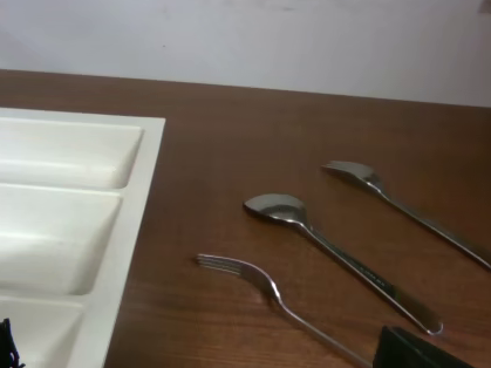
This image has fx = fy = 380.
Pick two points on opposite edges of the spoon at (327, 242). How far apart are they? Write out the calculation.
Real size ~ 17.7 cm
Edge pixels: (259, 195), (440, 319)
Size in the image = sqrt((440 - 259)**2 + (319 - 195)**2) = 219 px
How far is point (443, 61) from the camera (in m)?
0.54
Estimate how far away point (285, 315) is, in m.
0.28
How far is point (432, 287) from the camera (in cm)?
30.0
